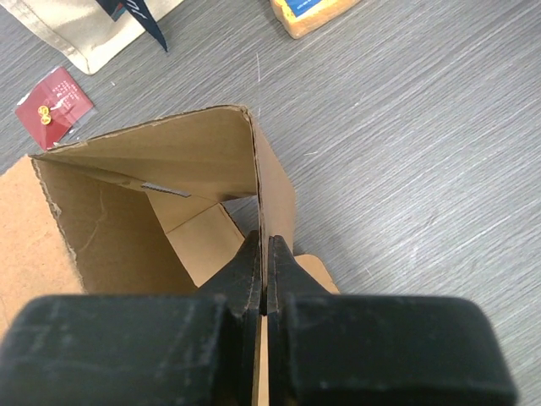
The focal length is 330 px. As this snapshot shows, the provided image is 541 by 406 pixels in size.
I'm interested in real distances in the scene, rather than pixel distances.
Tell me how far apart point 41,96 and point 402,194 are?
14.31 inches

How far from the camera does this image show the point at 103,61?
1.060 ft

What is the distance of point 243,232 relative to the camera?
301 millimetres

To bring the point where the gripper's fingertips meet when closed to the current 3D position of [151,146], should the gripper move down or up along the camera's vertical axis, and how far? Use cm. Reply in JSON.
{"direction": "up", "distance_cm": 4.0}

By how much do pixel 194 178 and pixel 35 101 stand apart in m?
0.257

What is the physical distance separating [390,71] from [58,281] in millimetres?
292

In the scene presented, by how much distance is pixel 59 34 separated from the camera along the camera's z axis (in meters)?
0.280

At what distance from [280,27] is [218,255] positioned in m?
0.218

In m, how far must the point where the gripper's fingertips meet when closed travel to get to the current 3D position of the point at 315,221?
0.150

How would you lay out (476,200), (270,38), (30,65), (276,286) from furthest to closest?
(30,65) → (270,38) → (476,200) → (276,286)

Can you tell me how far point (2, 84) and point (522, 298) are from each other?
53.1 cm

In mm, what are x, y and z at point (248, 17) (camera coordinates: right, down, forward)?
(-22, -175, 311)

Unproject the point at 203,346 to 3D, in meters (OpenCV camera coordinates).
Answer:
(-0.007, 0.015, 0.033)

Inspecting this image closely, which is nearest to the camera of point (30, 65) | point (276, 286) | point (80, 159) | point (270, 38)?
point (276, 286)

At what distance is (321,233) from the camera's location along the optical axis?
29.3 cm

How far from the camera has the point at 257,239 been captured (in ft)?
0.445

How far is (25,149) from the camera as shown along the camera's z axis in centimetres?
33.2

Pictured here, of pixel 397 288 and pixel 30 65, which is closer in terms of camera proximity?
pixel 397 288

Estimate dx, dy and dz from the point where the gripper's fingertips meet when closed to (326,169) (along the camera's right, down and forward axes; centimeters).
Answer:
(5.2, -4.7, 14.6)

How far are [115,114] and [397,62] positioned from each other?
270 millimetres

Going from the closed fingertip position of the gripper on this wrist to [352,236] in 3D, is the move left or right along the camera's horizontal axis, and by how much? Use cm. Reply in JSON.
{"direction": "right", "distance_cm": 7.4}

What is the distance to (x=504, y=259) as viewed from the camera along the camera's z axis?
0.273 metres

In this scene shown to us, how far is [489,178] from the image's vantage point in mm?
278

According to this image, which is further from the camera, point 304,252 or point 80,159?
point 304,252

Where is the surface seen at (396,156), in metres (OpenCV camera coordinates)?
(0.108, -0.040, 0.288)

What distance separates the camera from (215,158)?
160 mm
